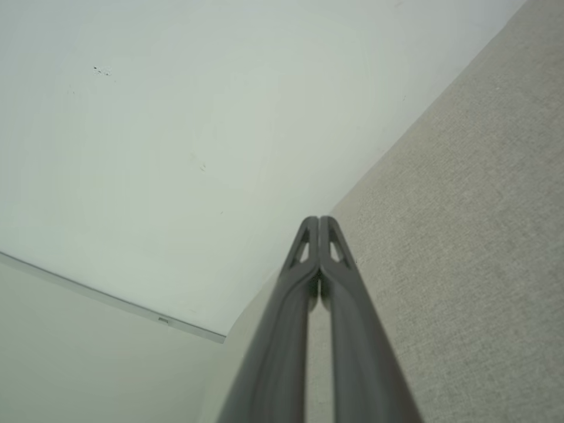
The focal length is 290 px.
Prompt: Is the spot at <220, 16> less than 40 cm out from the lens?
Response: no

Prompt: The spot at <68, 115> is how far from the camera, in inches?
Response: roughly 26.8 in

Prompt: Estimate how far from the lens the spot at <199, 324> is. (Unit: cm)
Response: roughly 111.7 cm

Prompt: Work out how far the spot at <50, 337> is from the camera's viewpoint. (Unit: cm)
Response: roughly 87.6 cm

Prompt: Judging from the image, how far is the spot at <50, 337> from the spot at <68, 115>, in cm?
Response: roughly 63.7 cm

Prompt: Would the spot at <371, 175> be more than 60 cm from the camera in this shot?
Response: no

